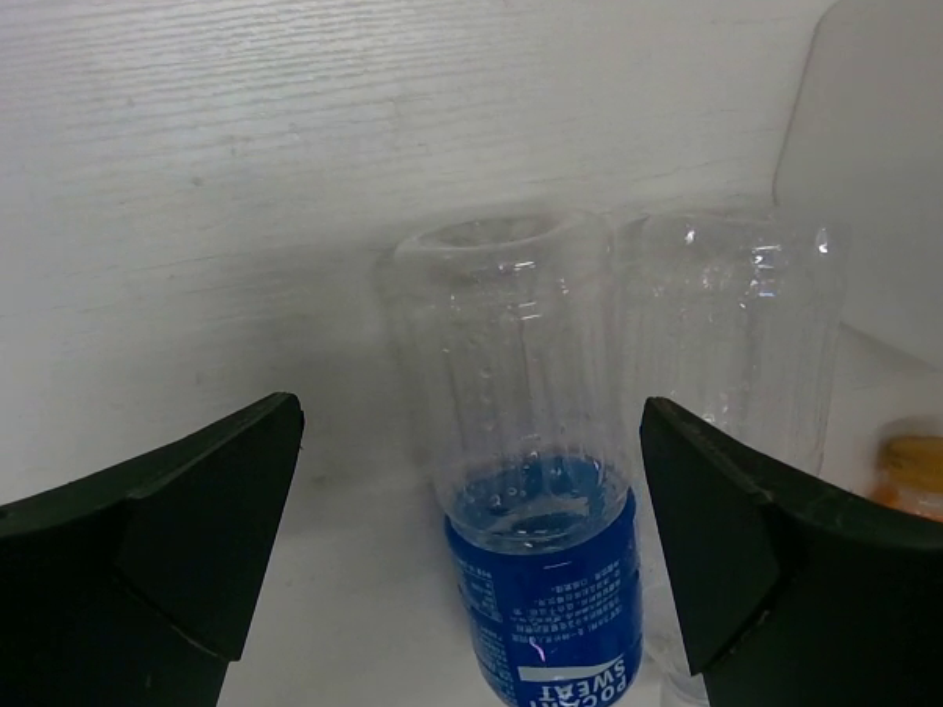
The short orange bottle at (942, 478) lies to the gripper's right.
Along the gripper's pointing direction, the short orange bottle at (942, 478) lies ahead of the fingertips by 4 cm.
